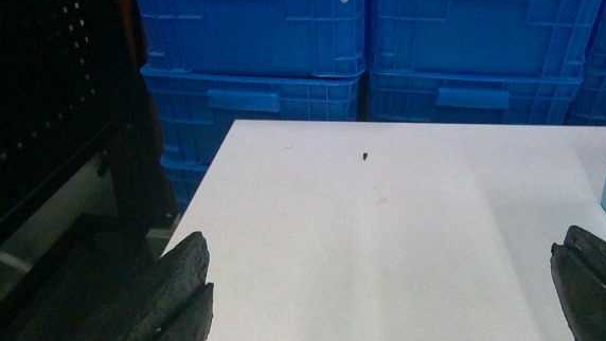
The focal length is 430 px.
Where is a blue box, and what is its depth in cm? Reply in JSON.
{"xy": [234, 2], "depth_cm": 54.1}
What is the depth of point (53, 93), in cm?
82.2
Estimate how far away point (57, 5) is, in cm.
81.1
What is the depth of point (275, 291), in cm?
35.3
